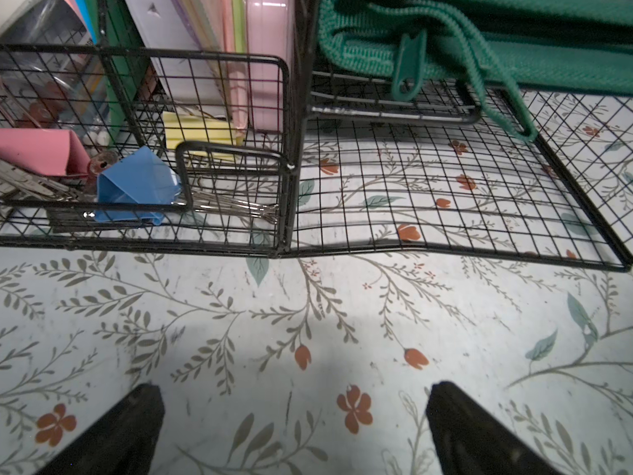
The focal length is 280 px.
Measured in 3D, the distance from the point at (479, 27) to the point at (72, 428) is 21.4 cm.
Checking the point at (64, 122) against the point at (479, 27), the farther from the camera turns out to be the point at (64, 122).
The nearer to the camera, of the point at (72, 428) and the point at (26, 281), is the point at (72, 428).
